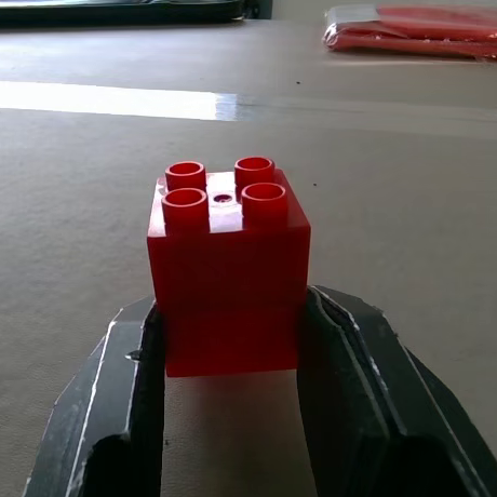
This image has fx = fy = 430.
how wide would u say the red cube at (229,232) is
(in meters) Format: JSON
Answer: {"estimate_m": 0.030}
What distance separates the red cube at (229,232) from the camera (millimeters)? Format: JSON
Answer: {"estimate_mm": 79}
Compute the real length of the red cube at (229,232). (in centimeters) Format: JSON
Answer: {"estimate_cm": 4.5}
